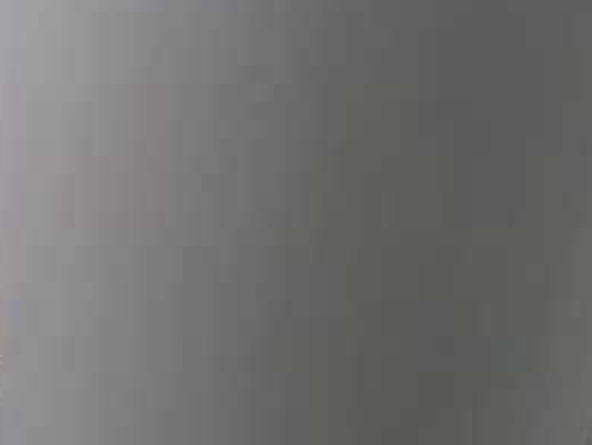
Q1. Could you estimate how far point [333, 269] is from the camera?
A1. 5.5 centimetres

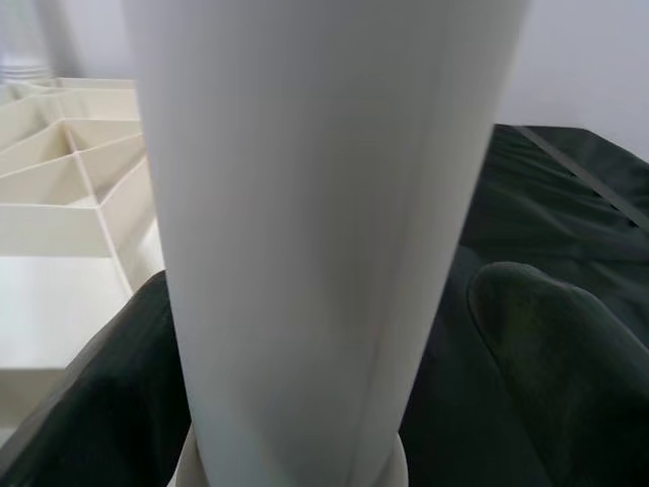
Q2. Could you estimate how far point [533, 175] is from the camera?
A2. 38.8 centimetres

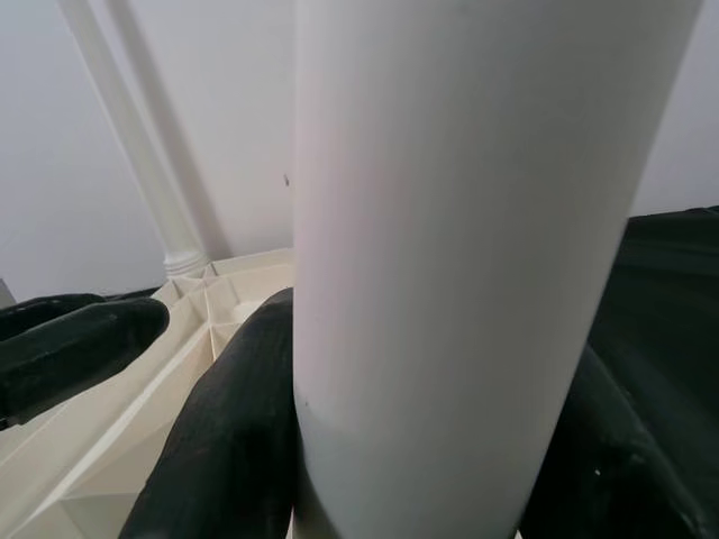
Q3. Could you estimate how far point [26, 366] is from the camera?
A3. 14.1 centimetres

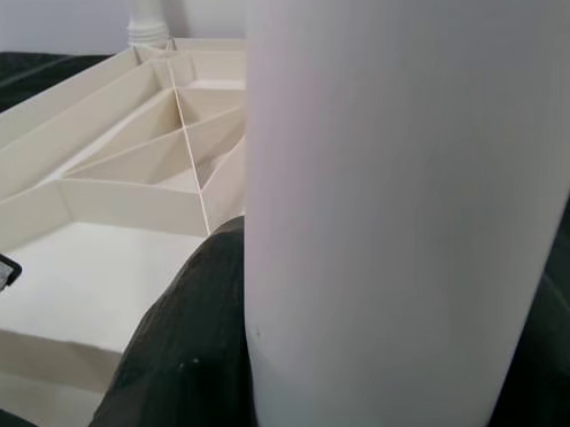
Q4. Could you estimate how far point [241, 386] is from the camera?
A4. 6.1 centimetres

